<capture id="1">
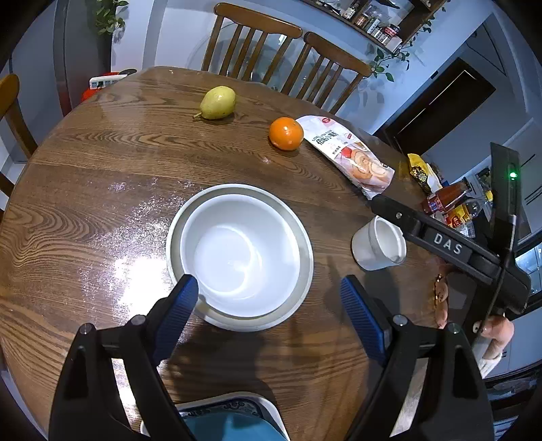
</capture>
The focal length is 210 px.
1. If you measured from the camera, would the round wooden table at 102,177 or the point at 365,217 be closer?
The round wooden table at 102,177, by the look of it.
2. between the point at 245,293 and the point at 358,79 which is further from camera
It's the point at 358,79.
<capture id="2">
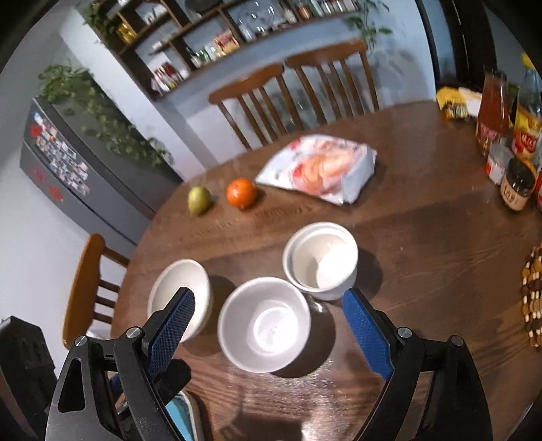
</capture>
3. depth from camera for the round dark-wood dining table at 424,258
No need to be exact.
That's 8 inches.
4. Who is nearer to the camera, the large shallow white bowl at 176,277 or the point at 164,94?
The large shallow white bowl at 176,277, by the look of it.
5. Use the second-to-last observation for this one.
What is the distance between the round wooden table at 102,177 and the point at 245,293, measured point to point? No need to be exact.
It's about 9 inches.
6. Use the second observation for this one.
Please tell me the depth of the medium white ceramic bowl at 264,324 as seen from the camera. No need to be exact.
That's 10 inches.
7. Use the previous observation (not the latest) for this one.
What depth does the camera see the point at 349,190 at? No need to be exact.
The depth is 15 inches.
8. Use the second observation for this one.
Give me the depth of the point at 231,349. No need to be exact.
Somewhere near 9 inches.
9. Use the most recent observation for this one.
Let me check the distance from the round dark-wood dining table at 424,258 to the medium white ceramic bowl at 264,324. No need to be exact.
Roughly 9 inches in a straight line.
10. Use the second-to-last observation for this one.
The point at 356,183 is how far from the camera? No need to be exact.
15 inches, roughly.
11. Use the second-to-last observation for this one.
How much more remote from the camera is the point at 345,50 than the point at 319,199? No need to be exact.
Close to 21 inches.
